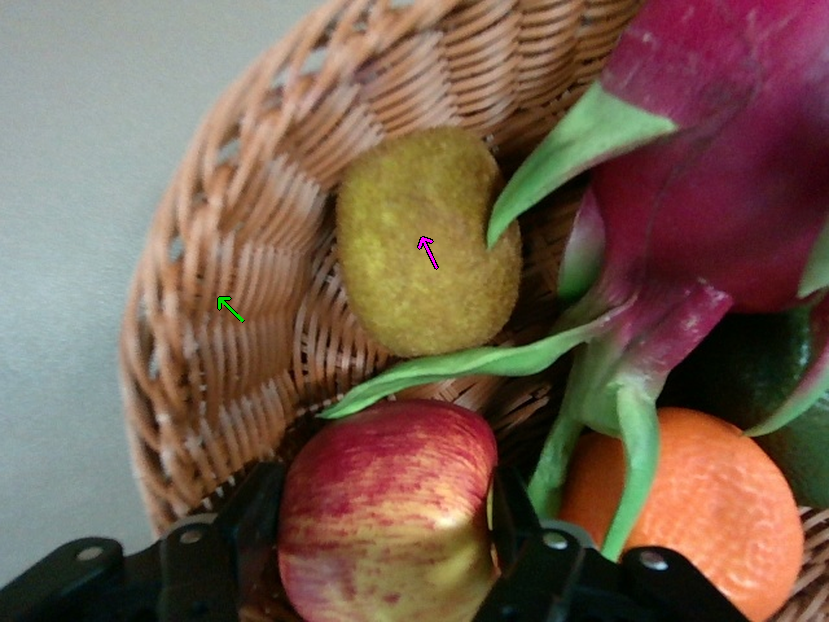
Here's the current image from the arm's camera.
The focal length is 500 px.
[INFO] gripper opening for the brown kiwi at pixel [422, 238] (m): 0.043
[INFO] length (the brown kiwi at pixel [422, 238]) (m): 0.062
